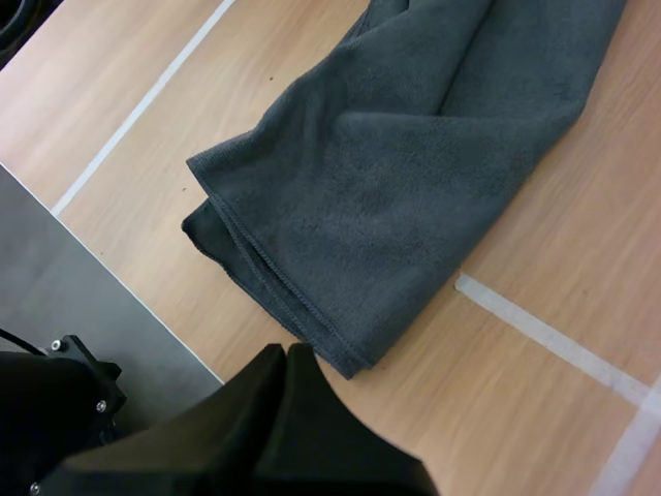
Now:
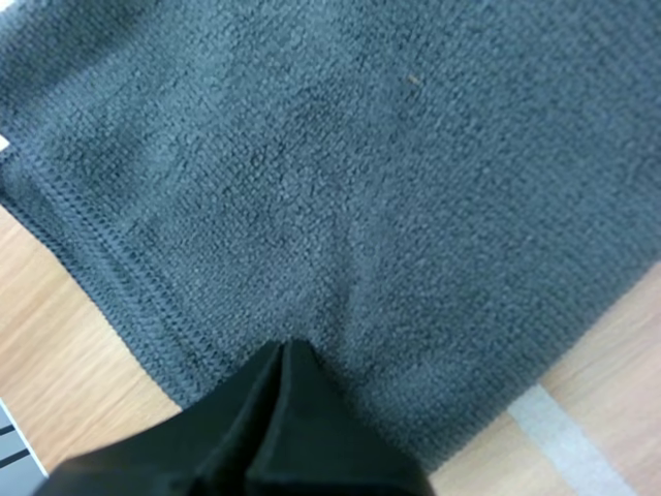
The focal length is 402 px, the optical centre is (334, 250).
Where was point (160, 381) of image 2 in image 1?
[341, 360]
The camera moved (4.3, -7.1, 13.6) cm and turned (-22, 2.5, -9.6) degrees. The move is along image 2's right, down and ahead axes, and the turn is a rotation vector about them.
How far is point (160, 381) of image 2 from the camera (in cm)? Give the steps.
Match in image 1: (341, 360)
Lens distortion: small
Without the rotation = (341, 360) rotated by (22, -2.5, 9.6) degrees = (318, 202)
Parallax in y = 202 − 381 = -179 px
Pixels from centre = 202 − 250 = -48 px
Depth = (focal length × move down − pixels from centre × move ahead) / parallax = (402 × (-7.1) − (-48) × 13.6) / (-179) = (-2854.2 − (-652.8)) / (-179) = -2201.4 / (-179) = 12.3 cm
